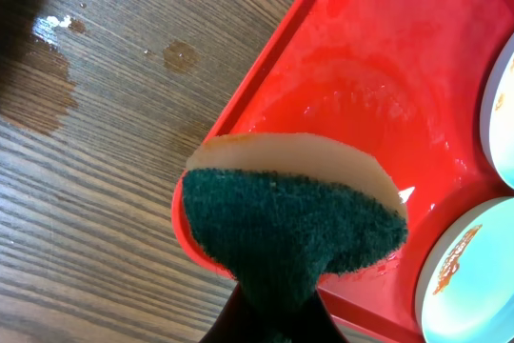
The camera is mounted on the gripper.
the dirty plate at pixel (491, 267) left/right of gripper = Right.
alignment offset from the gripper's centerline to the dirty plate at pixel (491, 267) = Right by 22.8 cm, then down by 16.2 cm.
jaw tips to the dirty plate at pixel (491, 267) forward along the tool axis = 17.8 cm.
